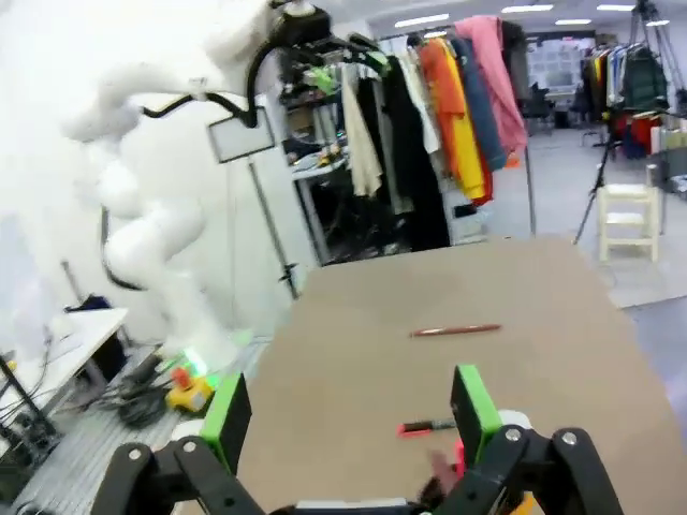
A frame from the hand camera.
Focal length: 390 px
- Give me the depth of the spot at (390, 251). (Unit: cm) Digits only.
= 317.5
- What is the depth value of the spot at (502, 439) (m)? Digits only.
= 0.091
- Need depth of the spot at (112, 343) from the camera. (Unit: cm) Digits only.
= 141.5
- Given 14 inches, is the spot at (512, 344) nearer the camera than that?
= No
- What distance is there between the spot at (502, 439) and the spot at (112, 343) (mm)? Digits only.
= 1688
